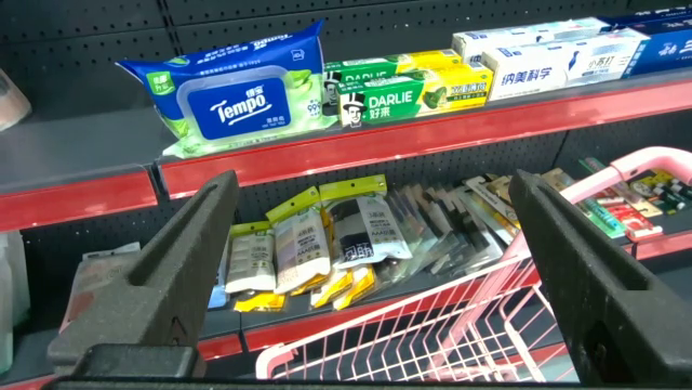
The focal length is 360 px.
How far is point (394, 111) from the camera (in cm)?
44.2
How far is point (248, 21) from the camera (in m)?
0.59
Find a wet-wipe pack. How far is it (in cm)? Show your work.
Location: (236, 93)
Endpoints: (157, 109), (321, 76)
Apparent size = √((321 − 157)² + (109 − 76)²) = 167 px
Physical size ≈ 17.4 cm
Distance = focal length × physical size / apparent size = 360 × 17.4 / 167 = 37.5 cm
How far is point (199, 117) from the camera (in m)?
0.37
